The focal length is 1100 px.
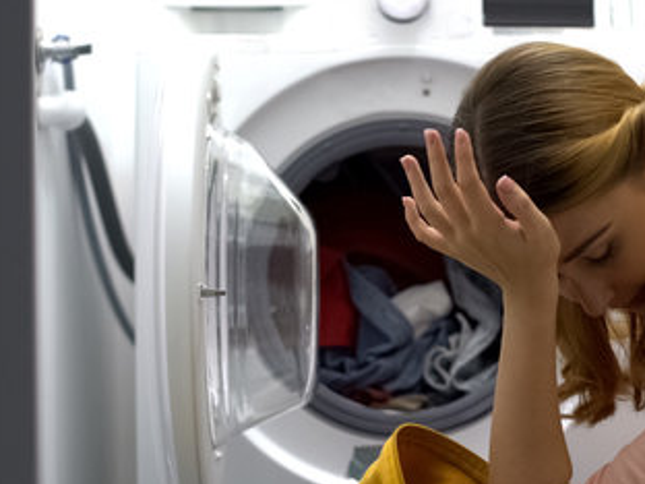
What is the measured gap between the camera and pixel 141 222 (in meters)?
0.87

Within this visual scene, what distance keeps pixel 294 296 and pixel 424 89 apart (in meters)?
0.32

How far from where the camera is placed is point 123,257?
5.25 feet

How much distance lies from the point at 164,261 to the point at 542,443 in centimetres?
32

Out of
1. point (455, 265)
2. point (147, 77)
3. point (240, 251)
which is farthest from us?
point (455, 265)

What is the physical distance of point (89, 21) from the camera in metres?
1.76

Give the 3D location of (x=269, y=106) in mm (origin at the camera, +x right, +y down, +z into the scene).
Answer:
(-64, -167, 1382)

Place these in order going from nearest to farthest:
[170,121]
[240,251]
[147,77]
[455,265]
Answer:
[170,121] < [240,251] < [147,77] < [455,265]

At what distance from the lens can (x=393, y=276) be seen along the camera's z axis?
5.61ft

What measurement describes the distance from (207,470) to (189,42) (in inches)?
28.4

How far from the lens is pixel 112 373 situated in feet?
5.38

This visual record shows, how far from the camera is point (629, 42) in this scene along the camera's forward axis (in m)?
1.35

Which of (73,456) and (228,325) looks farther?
(73,456)

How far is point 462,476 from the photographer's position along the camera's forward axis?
90 cm

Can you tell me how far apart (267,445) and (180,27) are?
0.60 meters

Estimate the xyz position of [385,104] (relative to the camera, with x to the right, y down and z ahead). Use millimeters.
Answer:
(78, -170, 1367)

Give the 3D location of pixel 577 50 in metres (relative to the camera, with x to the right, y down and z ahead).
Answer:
(0.19, -0.15, 0.83)

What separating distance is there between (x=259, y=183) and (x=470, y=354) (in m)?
0.47

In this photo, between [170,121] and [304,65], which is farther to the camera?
[304,65]

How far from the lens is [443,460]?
2.98 ft

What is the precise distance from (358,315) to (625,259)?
84cm

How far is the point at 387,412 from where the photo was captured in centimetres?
136

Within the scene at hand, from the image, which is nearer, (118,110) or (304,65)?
(304,65)
